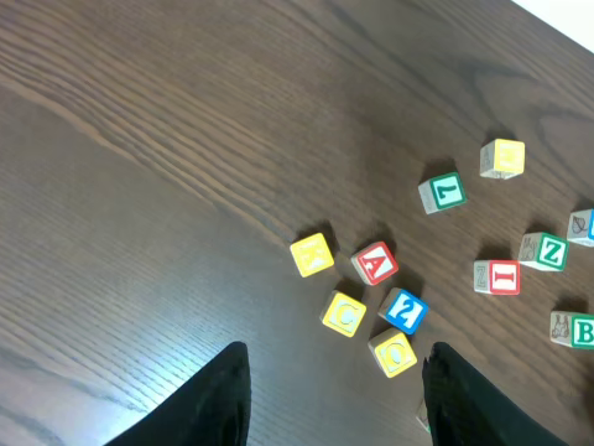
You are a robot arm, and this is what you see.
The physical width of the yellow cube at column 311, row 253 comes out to 1.2in.
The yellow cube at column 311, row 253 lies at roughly 13.7in from the camera.
